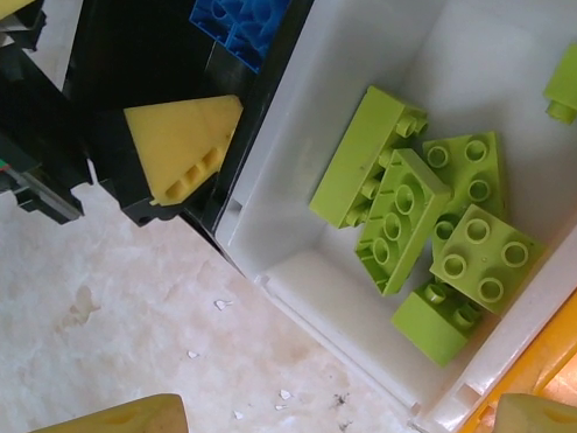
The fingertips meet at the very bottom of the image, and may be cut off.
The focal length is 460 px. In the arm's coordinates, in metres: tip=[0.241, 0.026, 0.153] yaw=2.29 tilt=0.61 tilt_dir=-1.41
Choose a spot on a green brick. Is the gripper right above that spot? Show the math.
Green brick: pixel (412, 197)
Going straight down, the gripper lands at: (469, 302)
Gap right in the image ~ -0.029 m
Gap up in the image ~ 0.040 m
Image right, in the arm's axes = (cos(yaw), sin(yaw)) = (cos(2.29), sin(2.29)) = (-0.659, 0.752)
Image up, in the arm's axes = (-sin(yaw), cos(yaw)) = (-0.752, -0.659)
Move = gap right * image right + gap up * image up = -0.029 * (-0.659, 0.752) + 0.040 * (-0.752, -0.659) = (-0.011, -0.048) m
Goal = tip + move = (0.241, 0.026) + (-0.011, -0.048) = (0.230, -0.022) m
Distance to move = sqrt((-0.011)**2 + (-0.048)**2) = 0.049 m
Lined up (within 0.02 m)? 0.049 >= 0.02, so no
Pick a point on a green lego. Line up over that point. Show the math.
Green lego: pixel (382, 126)
Going straight down, the gripper lands at: (469, 302)
Gap right in the image ~ -0.041 m
Gap up in the image ~ 0.070 m
Image right, in the arm's axes = (cos(yaw), sin(yaw)) = (cos(2.29), sin(2.29)) = (-0.659, 0.752)
Image up, in the arm's axes = (-sin(yaw), cos(yaw)) = (-0.752, -0.659)
Move = gap right * image right + gap up * image up = -0.041 * (-0.659, 0.752) + 0.070 * (-0.752, -0.659) = (-0.026, -0.077) m
Goal = tip + move = (0.241, 0.026) + (-0.026, -0.077) = (0.215, -0.051) m
Distance to move = sqrt((-0.026)**2 + (-0.077)**2) = 0.081 m
Lined up to begin with (within 0.02 m)? 0.081 >= 0.02, so no
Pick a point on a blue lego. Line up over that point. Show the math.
Blue lego: pixel (240, 5)
Going straight down, the gripper lands at: (469, 302)
Gap right in the image ~ -0.109 m
Gap up in the image ~ 0.129 m
Image right, in the arm's axes = (cos(yaw), sin(yaw)) = (cos(2.29), sin(2.29)) = (-0.659, 0.752)
Image up, in the arm's axes = (-sin(yaw), cos(yaw)) = (-0.752, -0.659)
Move = gap right * image right + gap up * image up = -0.109 * (-0.659, 0.752) + 0.129 * (-0.752, -0.659) = (-0.025, -0.167) m
Goal = tip + move = (0.241, 0.026) + (-0.025, -0.167) = (0.216, -0.141) m
Distance to move = sqrt((-0.025)**2 + (-0.167)**2) = 0.169 m
Lined up to begin with (within 0.02 m)? 0.169 >= 0.02, so no
